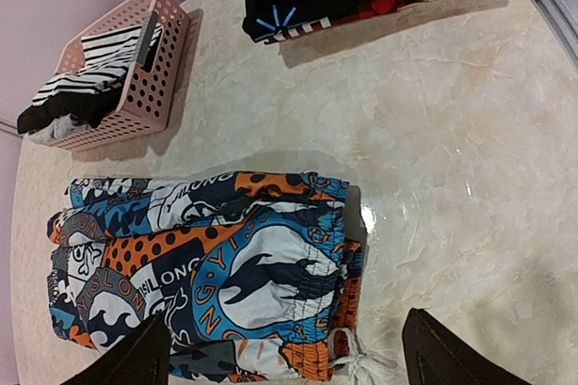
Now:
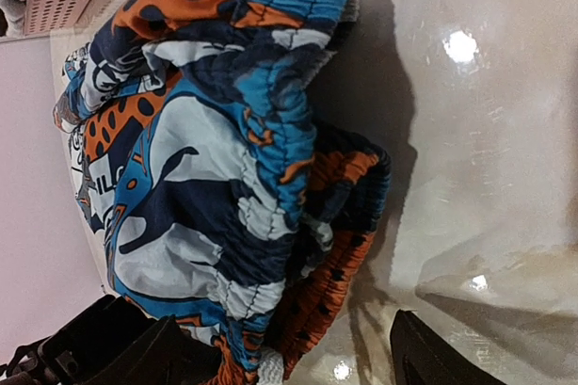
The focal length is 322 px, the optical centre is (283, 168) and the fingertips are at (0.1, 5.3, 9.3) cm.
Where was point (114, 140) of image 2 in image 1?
[166, 253]
